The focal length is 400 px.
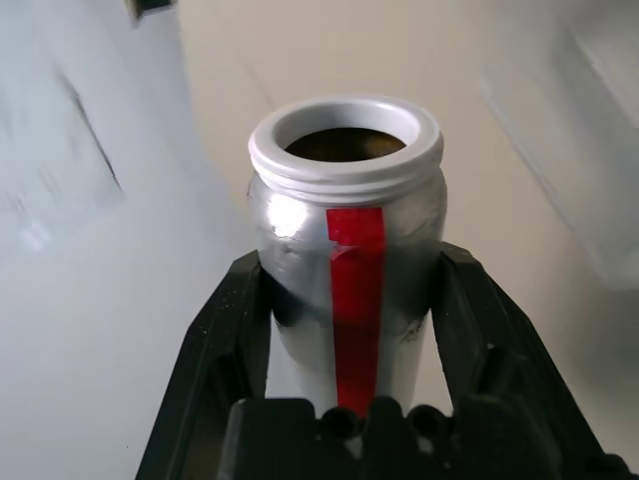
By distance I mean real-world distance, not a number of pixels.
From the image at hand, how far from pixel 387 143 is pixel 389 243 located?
0.102 feet

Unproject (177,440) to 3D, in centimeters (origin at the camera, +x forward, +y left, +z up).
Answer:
(6.5, 2.3, -3.2)

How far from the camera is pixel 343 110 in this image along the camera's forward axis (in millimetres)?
104

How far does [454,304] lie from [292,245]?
0.135 ft

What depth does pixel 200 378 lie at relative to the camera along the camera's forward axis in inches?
2.94

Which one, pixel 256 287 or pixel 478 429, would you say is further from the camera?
pixel 256 287

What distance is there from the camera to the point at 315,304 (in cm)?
9.8

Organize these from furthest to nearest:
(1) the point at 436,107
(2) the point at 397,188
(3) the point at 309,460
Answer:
1. (1) the point at 436,107
2. (2) the point at 397,188
3. (3) the point at 309,460

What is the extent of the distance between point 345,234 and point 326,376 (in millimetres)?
49

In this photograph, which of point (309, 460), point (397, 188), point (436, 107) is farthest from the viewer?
point (436, 107)

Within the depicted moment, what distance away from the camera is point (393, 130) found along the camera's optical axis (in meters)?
0.101

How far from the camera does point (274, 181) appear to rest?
0.287ft

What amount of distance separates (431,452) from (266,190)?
6.2 centimetres

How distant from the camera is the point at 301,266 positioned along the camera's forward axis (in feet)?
0.301

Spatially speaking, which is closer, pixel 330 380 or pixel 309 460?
pixel 309 460

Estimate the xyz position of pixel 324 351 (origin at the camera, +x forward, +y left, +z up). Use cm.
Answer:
(10.7, -0.2, -2.9)

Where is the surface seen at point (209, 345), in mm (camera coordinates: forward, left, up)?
(82, 22, -21)

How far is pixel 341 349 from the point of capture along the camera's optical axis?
105 mm

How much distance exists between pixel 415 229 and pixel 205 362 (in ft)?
0.172

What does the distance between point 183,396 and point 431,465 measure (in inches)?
1.73

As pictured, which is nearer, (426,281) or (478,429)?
(478,429)

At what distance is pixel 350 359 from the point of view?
0.107m

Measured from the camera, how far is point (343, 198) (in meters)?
0.083
